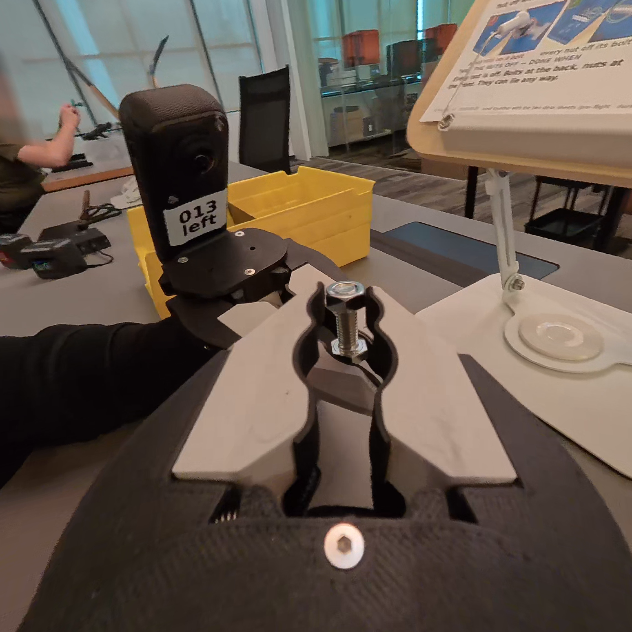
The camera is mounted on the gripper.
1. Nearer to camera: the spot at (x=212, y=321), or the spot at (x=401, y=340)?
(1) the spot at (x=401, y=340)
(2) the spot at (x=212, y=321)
1
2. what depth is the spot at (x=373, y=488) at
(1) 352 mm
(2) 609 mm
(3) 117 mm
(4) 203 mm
4
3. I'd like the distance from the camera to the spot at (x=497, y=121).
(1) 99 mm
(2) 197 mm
2
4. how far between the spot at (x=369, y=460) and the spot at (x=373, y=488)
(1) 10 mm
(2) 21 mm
2
